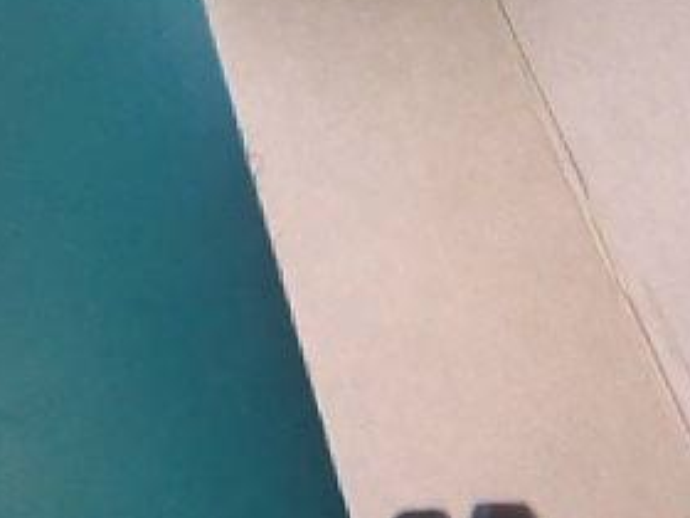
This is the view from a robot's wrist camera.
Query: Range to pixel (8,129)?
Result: ~44.6 cm
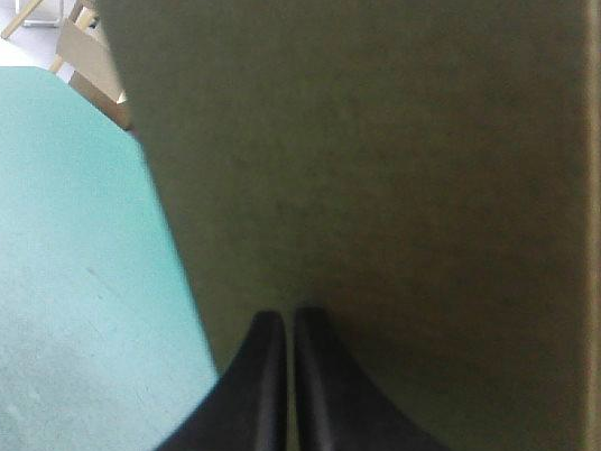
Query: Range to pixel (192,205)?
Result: ~13.2 cm
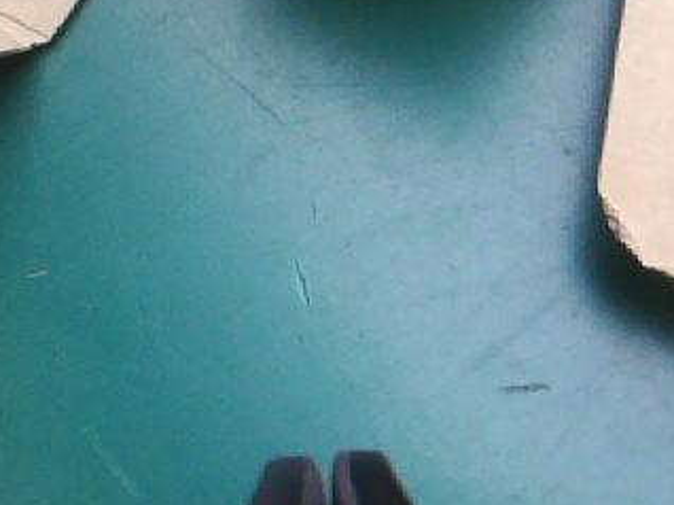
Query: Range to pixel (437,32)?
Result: ~24.4 cm
